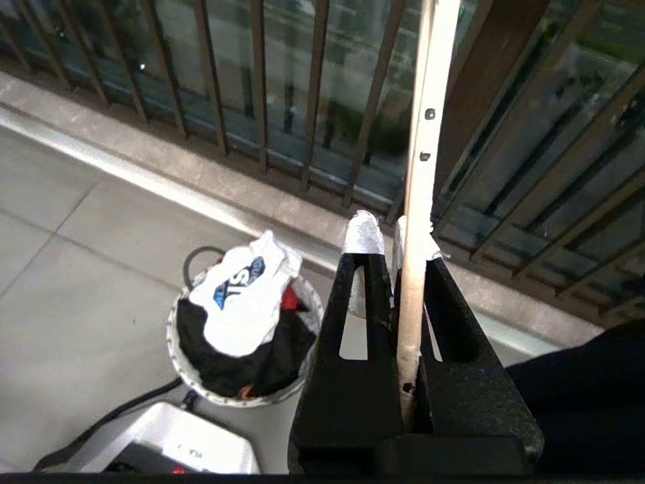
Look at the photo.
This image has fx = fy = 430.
<question>Is it the spot at (490, 106) or the spot at (475, 232) that's closer to the camera?</question>
<answer>spot at (490, 106)</answer>
<question>Which one's further back, the spot at (175, 44) or the spot at (149, 231)?</question>
<answer>spot at (149, 231)</answer>
<question>Please determine how far apart the spot at (210, 134) and the spot at (152, 223) are. (in meters) Number only.</question>
<answer>0.43</answer>
<question>Camera distance of the spot at (152, 223) in meters? Number only.</question>
<answer>1.53</answer>
<question>Could you estimate how far the spot at (210, 134) is from the camera in meters? Number only.</question>
<answer>1.29</answer>
<question>What's the z-distance of the spot at (151, 249) from the camera in meters? Number only.</question>
<answer>1.49</answer>
<question>Could you tell me how far apart the spot at (475, 232) and the spot at (175, 44) really are in meters? Number only.</question>
<answer>0.87</answer>
